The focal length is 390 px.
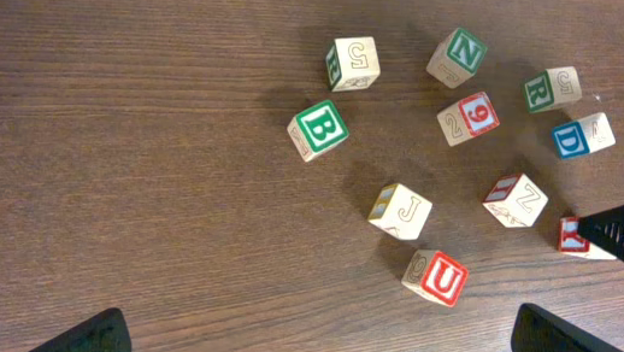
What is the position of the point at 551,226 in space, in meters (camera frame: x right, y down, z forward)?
(0.213, 0.044, 0.338)

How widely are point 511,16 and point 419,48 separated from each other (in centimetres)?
10.7

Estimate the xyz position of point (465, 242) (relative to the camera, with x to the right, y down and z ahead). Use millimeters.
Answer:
(127, 55, 317)

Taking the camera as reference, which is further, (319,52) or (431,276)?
(319,52)

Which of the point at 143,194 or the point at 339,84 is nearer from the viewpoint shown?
the point at 143,194

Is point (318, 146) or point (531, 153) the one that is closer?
point (318, 146)

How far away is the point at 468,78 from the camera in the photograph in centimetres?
31.3

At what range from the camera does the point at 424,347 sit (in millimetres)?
294

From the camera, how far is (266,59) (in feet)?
1.00

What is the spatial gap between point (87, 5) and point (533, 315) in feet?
1.07

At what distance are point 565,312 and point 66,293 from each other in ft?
1.27

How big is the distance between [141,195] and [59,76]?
0.322ft

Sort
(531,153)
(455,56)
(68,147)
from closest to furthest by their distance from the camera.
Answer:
1. (68,147)
2. (455,56)
3. (531,153)

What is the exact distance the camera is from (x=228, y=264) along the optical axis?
0.898 feet

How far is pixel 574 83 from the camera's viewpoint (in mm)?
329

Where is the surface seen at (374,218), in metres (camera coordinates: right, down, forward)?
(0.046, 0.032, 0.288)

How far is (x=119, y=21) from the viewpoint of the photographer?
28.6 centimetres

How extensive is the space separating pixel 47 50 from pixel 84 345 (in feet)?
0.87

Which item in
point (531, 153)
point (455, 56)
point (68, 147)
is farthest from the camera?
point (531, 153)

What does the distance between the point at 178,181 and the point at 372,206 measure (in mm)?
145

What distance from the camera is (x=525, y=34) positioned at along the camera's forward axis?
36.7 centimetres

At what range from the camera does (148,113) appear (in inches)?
11.02

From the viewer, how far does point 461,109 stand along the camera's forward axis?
11.83 inches
